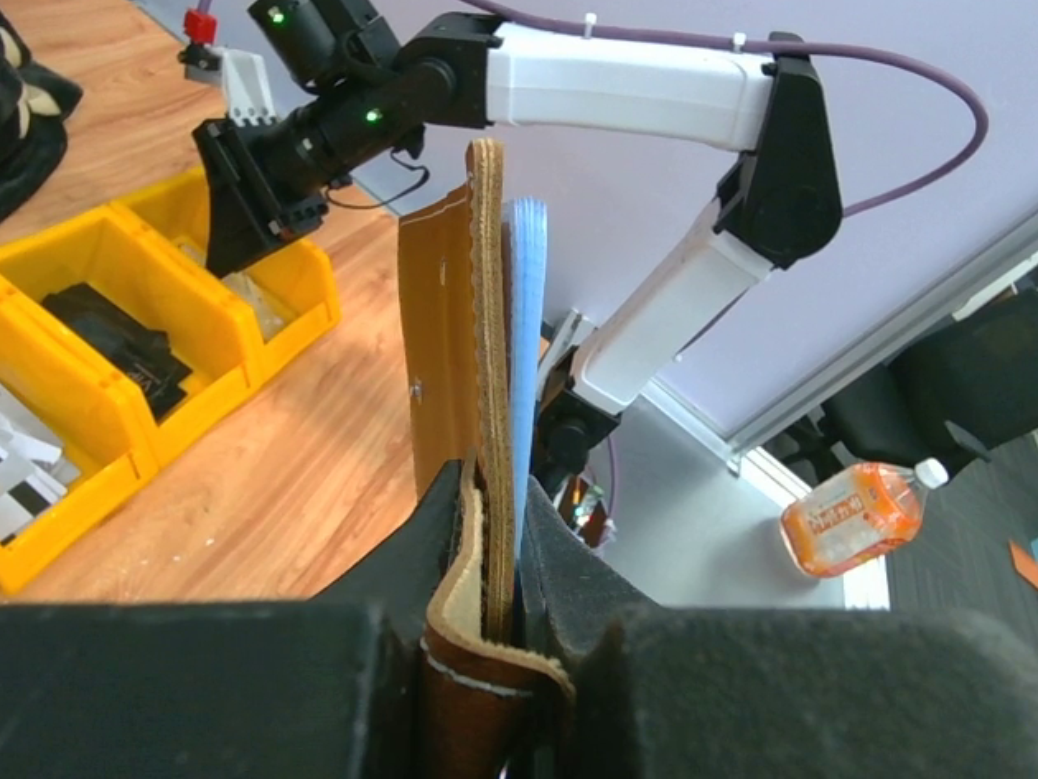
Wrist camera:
Measured end to end, the orange bottle at [850, 516] is approximately 20 cm.
The orange bottle at [850, 516] is approximately 11 cm in width.
Relative to the camera, the orange bottle at [850, 516] sits at a depth of 84 cm.
